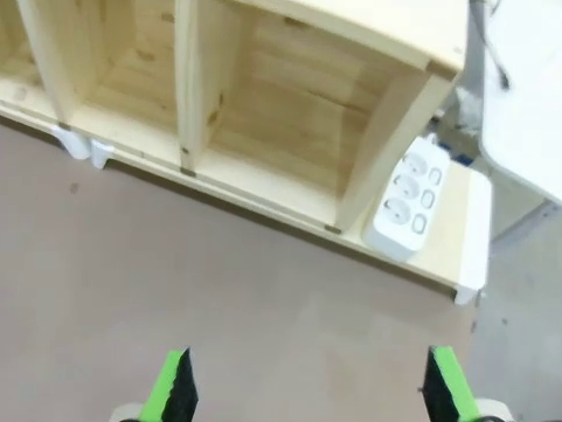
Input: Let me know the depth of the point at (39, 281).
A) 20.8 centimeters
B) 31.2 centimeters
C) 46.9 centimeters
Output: C) 46.9 centimeters
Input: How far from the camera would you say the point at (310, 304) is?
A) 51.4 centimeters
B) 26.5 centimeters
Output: A) 51.4 centimeters
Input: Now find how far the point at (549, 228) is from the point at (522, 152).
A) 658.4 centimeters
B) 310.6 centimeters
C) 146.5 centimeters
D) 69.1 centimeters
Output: C) 146.5 centimeters
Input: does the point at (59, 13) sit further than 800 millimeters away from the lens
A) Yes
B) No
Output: B) No
